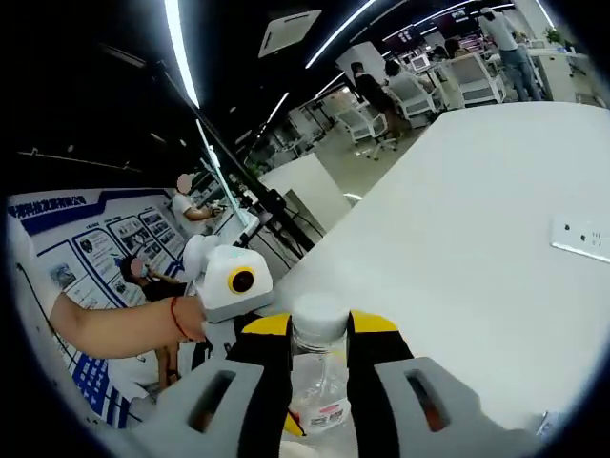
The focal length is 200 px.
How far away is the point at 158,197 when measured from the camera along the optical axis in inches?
145.65

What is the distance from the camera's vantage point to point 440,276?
0.726 feet

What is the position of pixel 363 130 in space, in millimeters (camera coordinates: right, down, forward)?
(733, -1422, 2838)

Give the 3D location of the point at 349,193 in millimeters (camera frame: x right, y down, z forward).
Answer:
(443, -387, 2667)

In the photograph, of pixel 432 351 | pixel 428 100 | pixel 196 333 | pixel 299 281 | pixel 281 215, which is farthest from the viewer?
pixel 428 100

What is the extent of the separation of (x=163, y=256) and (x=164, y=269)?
31.4 centimetres

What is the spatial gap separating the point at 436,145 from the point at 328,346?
0.596 metres

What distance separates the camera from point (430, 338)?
17.0 cm

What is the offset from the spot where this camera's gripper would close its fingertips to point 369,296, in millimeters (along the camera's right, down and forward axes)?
(67, 54, 149)

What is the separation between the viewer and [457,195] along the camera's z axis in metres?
0.301

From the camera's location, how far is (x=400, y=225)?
0.352 meters

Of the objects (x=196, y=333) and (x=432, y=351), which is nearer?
(x=432, y=351)

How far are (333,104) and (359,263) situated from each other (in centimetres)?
566.2

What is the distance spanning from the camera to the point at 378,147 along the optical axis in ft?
9.977

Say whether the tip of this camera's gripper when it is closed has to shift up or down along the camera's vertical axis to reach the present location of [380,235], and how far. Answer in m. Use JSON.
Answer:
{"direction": "up", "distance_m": 0.030}

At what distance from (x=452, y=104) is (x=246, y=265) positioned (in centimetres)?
371.0

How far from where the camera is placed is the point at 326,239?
19.06 inches

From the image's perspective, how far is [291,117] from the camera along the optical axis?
5056 millimetres

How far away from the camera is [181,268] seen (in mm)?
2690

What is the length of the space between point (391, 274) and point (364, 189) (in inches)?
91.02

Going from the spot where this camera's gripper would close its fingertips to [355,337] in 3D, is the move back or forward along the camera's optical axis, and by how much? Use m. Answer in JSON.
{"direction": "back", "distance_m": 0.046}

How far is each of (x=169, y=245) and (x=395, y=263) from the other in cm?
369.8

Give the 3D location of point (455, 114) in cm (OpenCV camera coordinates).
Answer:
(53.6, -41.4, 55.9)

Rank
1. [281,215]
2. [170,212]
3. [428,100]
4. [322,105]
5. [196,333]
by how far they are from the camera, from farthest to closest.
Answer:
1. [322,105]
2. [170,212]
3. [428,100]
4. [281,215]
5. [196,333]

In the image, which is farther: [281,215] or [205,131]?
[281,215]

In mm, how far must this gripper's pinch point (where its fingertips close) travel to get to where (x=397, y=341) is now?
59

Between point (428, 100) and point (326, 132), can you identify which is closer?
point (428, 100)
